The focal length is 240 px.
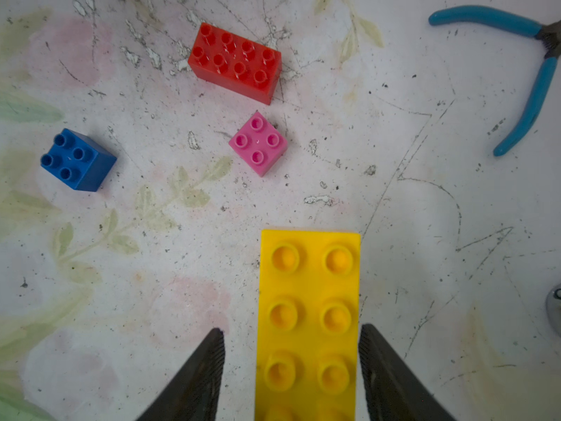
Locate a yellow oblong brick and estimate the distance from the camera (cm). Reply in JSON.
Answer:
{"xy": [307, 320], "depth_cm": 7.4}

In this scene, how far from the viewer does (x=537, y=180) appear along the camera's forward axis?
184mm

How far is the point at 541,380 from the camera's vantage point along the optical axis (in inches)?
7.23

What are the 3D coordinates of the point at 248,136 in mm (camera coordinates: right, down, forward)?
(-23, -51, 174)

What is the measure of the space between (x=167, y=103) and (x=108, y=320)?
0.170 meters

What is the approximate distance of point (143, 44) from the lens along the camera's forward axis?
0.196 metres

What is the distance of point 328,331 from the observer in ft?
0.237

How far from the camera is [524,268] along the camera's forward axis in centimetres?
18.5

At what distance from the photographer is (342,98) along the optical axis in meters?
0.190

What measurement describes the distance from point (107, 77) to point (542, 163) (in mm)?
364

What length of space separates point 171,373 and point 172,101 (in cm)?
20.5

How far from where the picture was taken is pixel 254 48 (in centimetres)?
17.2

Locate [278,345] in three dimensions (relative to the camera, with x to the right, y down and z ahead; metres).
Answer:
(0.000, 0.039, 0.075)

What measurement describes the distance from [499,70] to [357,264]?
230 mm

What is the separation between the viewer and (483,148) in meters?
0.186
